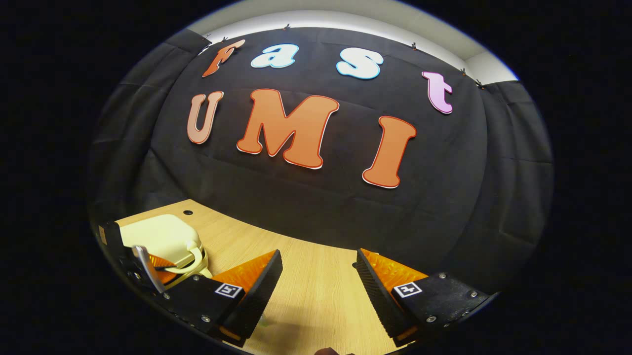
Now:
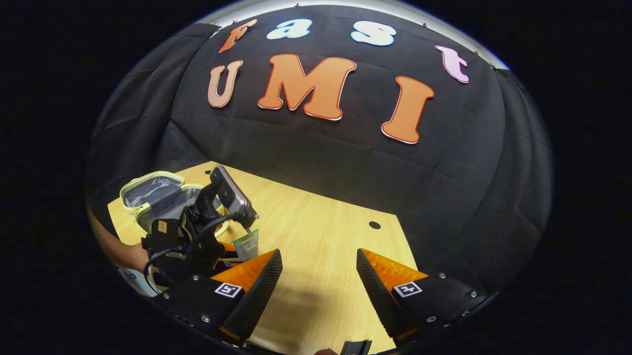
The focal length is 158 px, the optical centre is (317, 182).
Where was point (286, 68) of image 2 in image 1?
[267, 107]
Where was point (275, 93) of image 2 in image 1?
[254, 136]
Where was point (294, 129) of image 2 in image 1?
[273, 177]
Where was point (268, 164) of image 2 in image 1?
[248, 209]
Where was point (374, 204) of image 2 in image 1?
[356, 246]
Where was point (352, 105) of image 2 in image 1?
[333, 151]
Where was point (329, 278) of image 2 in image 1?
[320, 322]
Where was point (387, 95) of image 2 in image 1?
[369, 138]
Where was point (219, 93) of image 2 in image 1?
[198, 128]
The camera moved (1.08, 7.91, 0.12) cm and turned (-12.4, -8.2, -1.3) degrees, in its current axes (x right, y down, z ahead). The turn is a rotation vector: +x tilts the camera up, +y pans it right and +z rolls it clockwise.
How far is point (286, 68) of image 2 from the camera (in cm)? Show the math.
In image 1: (267, 107)
Lens distortion: too large to triangulate
Depth ≈ 47.3 cm
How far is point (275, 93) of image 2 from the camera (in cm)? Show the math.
In image 1: (254, 136)
Lens distortion: too large to triangulate
Depth ≈ 53.7 cm
